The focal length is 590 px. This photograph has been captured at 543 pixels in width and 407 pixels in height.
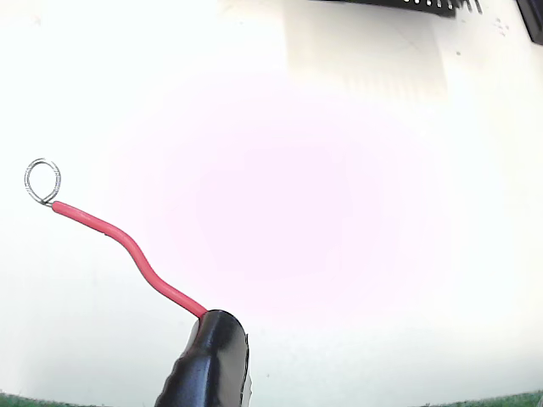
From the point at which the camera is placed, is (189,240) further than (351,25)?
No

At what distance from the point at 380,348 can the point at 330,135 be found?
10.7 centimetres

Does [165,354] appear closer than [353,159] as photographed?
Yes

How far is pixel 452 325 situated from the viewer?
0.821 feet

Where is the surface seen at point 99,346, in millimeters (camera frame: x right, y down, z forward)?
(-78, 58, 225)

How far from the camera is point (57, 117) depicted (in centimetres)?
27.0

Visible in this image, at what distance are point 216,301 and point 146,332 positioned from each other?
33 mm

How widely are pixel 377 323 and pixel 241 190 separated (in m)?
0.085

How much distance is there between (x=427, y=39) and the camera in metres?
0.326

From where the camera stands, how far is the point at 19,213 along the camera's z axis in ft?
0.804

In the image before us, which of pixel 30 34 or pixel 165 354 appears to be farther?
pixel 30 34

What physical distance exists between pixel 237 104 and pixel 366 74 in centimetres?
7.3

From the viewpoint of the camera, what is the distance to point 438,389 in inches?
9.28

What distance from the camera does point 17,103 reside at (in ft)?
0.886

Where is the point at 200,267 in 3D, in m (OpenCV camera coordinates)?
(-0.037, 0.026, 0.247)

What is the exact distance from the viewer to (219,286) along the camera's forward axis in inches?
9.63

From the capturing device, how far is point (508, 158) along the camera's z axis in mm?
296

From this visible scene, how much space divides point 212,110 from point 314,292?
10.2cm

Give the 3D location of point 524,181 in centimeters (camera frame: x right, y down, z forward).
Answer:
(12.8, -1.3, 29.1)

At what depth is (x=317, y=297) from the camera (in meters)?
0.248

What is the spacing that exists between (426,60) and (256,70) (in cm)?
9.9
